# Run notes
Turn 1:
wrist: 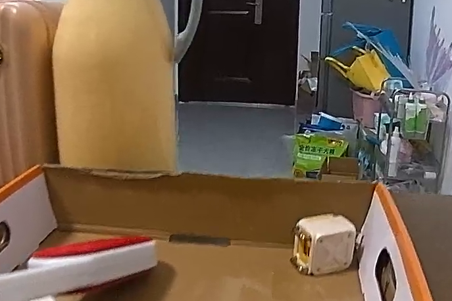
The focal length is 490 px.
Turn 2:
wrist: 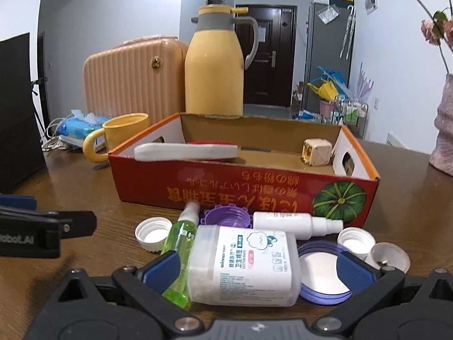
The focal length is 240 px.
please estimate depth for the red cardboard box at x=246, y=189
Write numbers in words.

Twenty-six centimetres

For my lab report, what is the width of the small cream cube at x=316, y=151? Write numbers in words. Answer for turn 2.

Five centimetres

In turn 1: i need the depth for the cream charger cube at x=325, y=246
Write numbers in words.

Forty centimetres

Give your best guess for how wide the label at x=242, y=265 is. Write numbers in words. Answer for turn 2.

Five centimetres

